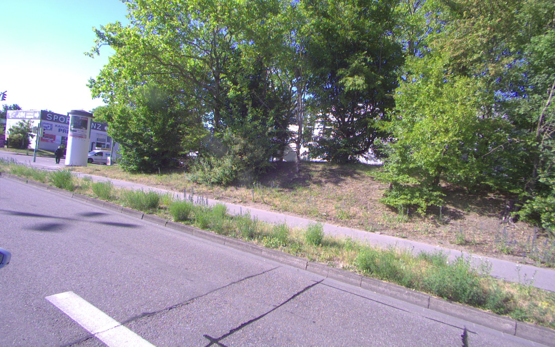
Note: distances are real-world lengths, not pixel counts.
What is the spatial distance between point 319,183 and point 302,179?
94cm

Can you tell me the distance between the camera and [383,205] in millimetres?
10475

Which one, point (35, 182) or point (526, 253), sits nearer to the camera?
point (526, 253)

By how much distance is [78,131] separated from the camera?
20.8 metres

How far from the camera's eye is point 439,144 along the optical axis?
339 inches

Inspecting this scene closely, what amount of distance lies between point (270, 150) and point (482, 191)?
30.2 ft

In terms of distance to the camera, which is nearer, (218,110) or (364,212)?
(364,212)

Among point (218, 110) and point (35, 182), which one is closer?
point (35, 182)

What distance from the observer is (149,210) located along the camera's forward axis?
8.26 metres

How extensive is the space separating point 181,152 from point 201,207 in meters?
7.85

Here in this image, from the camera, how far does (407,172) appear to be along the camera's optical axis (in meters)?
10.8

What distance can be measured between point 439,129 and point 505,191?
107 inches

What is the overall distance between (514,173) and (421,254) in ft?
17.4

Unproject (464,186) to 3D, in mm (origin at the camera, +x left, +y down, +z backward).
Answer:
(-7269, 195, -11154)

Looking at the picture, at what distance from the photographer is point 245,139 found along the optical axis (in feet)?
47.7

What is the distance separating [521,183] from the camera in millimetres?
8828

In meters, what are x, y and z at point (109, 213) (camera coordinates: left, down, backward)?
(4.78, 0.88, -8.08)

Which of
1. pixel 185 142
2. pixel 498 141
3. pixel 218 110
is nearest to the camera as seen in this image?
pixel 498 141

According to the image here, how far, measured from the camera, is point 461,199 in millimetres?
10282

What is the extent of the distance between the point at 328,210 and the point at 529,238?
5.77 metres

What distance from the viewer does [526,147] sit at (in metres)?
8.43

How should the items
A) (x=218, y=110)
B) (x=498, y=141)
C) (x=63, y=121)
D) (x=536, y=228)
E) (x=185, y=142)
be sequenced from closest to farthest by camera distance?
1. (x=536, y=228)
2. (x=498, y=141)
3. (x=185, y=142)
4. (x=218, y=110)
5. (x=63, y=121)

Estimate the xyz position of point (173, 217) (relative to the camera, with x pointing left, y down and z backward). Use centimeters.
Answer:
(282, 93, -760)
